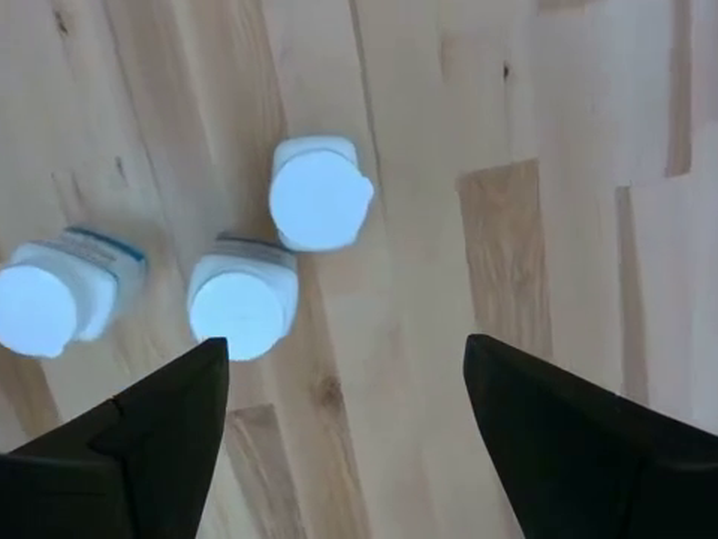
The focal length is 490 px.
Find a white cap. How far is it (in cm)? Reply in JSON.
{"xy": [235, 309], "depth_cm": 20.0}
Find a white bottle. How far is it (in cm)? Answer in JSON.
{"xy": [66, 283], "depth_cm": 19.7}
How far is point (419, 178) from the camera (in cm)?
27.1
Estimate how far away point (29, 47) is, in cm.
24.8
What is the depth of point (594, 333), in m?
0.298
